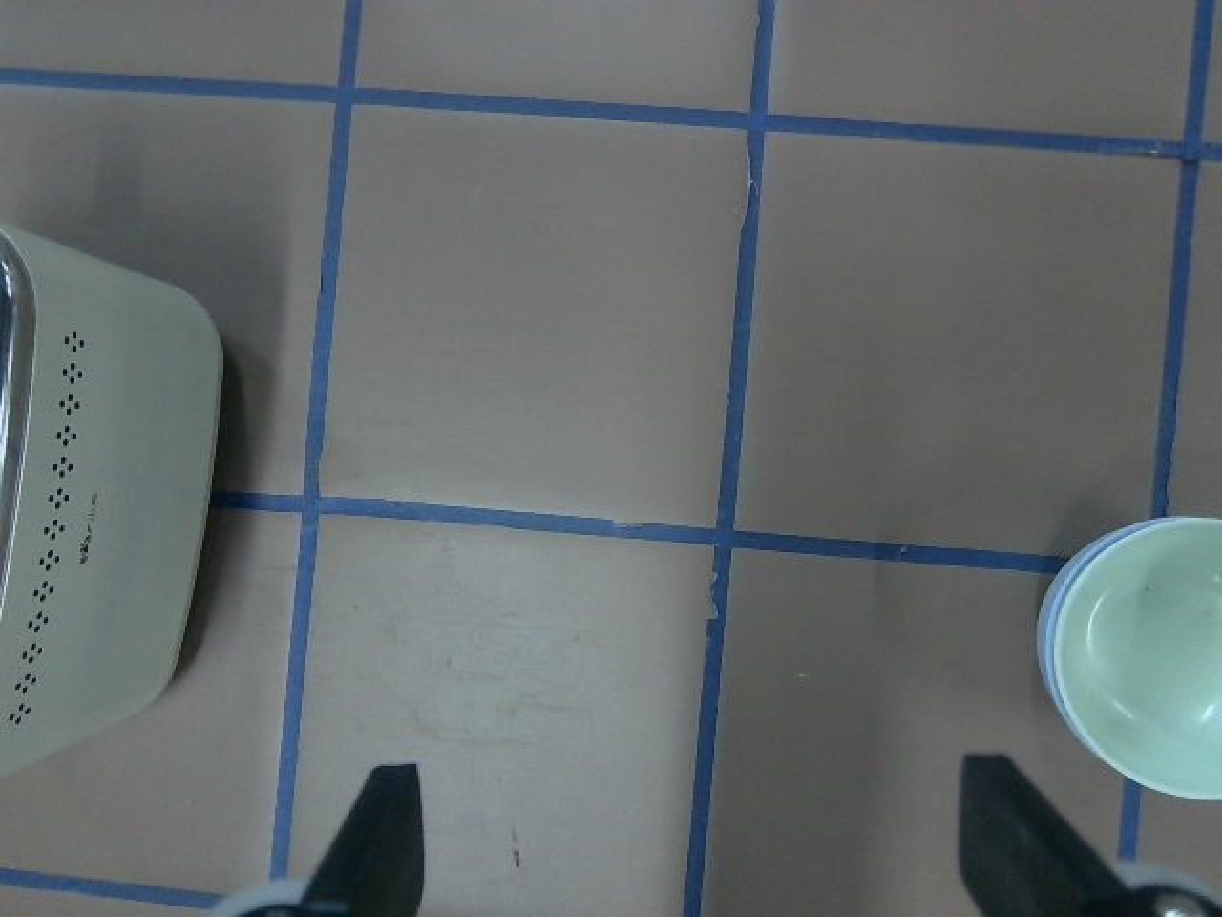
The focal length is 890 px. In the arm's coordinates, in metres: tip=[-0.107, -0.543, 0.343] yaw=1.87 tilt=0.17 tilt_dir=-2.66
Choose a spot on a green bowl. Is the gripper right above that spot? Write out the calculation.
Green bowl: at (1154, 677)
Going straight down, the gripper lands at: (663, 594)
Offset right in the picture ≈ 0.266 m
Offset up in the picture ≈ -0.049 m
Picture right, in the arm's axes = (cos(yaw), sin(yaw)) = (cos(1.87), sin(1.87)) = (-0.295, 0.956)
Picture up, in the arm's axes = (-sin(yaw), cos(yaw)) = (-0.956, -0.295)
Move = offset right × picture right + offset up × picture up = 0.266 × (-0.295, 0.956) + (-0.049) × (-0.956, -0.295) = (-0.032, 0.269) m
Goal = tip + move = (-0.107, -0.543) + (-0.032, 0.269) = (-0.139, -0.274) m
Distance to move = √((-0.032)² + 0.269²) = 0.271 m
Lined up (within 0.02 m)? 0.271 ≥ 0.02, so no
